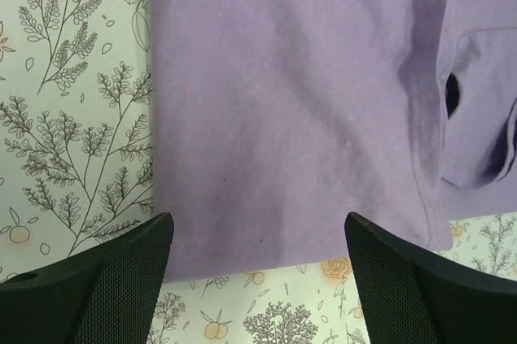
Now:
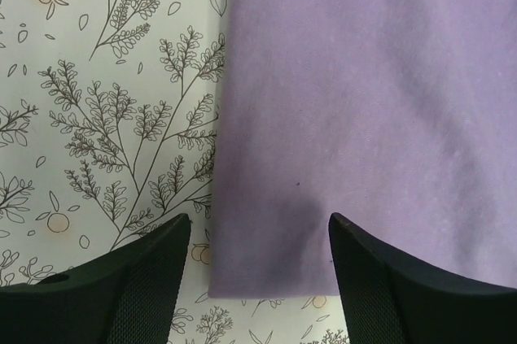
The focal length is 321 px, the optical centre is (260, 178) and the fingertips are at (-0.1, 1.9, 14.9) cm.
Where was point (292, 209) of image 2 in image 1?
[222, 201]
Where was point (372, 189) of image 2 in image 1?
[287, 179]
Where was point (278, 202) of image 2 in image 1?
[209, 196]
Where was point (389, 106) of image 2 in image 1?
[290, 112]
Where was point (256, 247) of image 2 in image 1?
[196, 235]
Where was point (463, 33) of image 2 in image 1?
[340, 52]
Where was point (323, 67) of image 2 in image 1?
[232, 86]
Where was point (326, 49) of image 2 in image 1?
[232, 71]
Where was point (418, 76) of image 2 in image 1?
[308, 86]
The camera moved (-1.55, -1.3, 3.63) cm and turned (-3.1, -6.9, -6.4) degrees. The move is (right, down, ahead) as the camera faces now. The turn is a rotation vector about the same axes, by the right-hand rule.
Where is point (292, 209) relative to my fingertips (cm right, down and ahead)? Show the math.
Match in image 1: (222, 201)
Lens distortion: small
With the camera's turn undone = (222, 201) rotated by (3.1, 6.9, 6.4) degrees = (259, 181)
Disparity in x = 259 - 292 = -33 px
Pixels from centre = 259 - 260 = -1 px
Depth = (focal length * move right - pixels from centre * move ahead) / disparity = (321 * (-1.55) - (-1) * 3.63) / (-33) = (-497.55 - (-3.63)) / (-33) = -493.92 / (-33) = 15.0 cm
Right of the camera = (x - centre x) * depth / focal length = (292 - 260) * 15.0 / 321 = 1.5 cm
Down from the camera = (y - centre y) * depth / focal length = (209 - 178) * 15.0 / 321 = 1.4 cm
From the fingertips = (right, down, depth) - fingertips = (1.5, 1.4, 15.0) - (-0.1, 1.9, 14.9) = (1.6, -0.5, 0.1) cm
Would the fingertips close on that exact spot? yes
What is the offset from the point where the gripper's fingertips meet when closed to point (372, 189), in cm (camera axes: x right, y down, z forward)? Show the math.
Match in image 1: (287, 179)
Lens distortion: small
With the camera's turn undone = (287, 179) rotated by (3.1, 6.9, 6.4) degrees = (327, 167)
Disparity in x = 327 - 372 = -45 px
Pixels from centre = 327 - 260 = 67 px
Depth = (focal length * move right - pixels from centre * move ahead) / disparity = (321 * (-1.55) - 67 * 3.63) / (-45) = (-497.55 - 243.21) / (-45) = -740.76 / (-45) = 16.5 cm
Right of the camera = (x - centre x) * depth / focal length = (372 - 260) * 16.5 / 321 = 5.8 cm
Down from the camera = (y - centre y) * depth / focal length = (189 - 178) * 16.5 / 321 = 0.6 cm
From the fingertips = (right, down, depth) - fingertips = (5.8, 0.6, 16.5) - (-0.1, 1.9, 14.9) = (5.9, -1.3, 1.6) cm
Would the fingertips close on that exact spot? no
